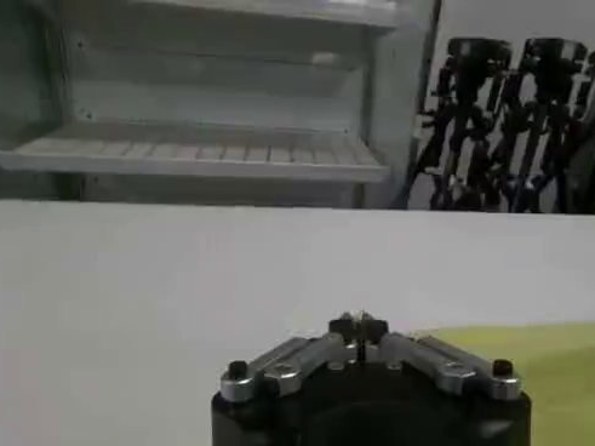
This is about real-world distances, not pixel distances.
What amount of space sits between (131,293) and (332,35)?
3.639 feet

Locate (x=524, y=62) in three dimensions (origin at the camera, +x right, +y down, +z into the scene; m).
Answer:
(0.634, -0.450, 1.066)

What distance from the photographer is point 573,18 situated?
1.460 meters

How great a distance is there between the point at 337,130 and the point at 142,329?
44.11 inches

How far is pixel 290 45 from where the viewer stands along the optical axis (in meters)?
1.243

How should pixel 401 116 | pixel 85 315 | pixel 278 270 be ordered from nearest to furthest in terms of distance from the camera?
pixel 85 315
pixel 278 270
pixel 401 116

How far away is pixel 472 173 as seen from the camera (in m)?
1.045

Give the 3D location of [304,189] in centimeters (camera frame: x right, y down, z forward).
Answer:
(2.7, -11.0, 134.1)

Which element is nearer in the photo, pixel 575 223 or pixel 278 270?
pixel 278 270

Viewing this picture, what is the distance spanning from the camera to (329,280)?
41.0cm

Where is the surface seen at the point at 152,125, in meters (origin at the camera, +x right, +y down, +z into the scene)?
(-0.436, -0.294, 1.253)

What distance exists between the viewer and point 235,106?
129.9 centimetres

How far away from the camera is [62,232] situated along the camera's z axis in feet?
1.580

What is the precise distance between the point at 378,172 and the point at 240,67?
58.3 centimetres

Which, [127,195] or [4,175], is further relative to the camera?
[127,195]

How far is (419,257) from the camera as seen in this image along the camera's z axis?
46.6cm

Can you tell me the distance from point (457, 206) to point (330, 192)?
42.0 centimetres

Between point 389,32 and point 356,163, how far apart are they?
0.361 metres

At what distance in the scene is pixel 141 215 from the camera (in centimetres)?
53.3

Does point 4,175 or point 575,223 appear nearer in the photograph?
point 575,223

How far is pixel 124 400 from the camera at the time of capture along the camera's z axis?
0.268 metres

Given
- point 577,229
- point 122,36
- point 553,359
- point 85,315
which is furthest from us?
point 122,36

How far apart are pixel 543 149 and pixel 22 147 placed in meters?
1.530
